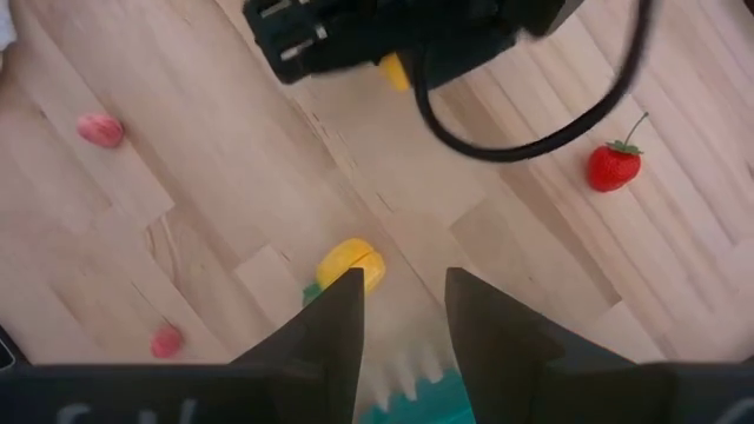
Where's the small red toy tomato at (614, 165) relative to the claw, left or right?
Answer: right
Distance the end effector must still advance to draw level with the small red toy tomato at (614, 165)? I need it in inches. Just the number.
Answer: 8.6
